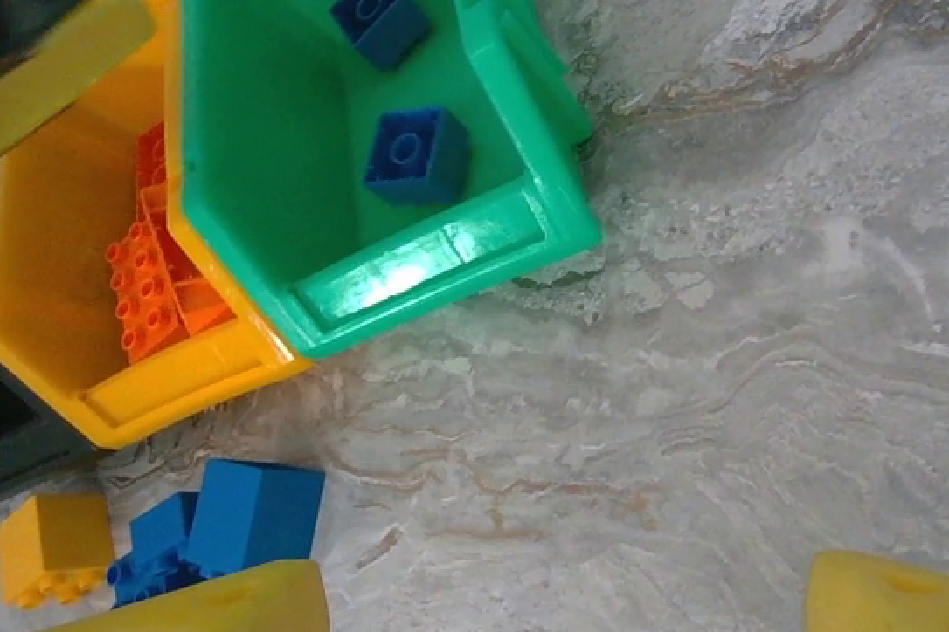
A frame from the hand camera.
Operator: Which way, left or right, should the yellow-orange bin seen at (x=103, y=409) be dragged across the image to reach the blue lego seen at (x=249, y=514)?
Robot: right
Operator: is the yellow-orange bin seen at (x=103, y=409) down or up from the blue lego seen at (x=249, y=514) in the frame
Robot: up
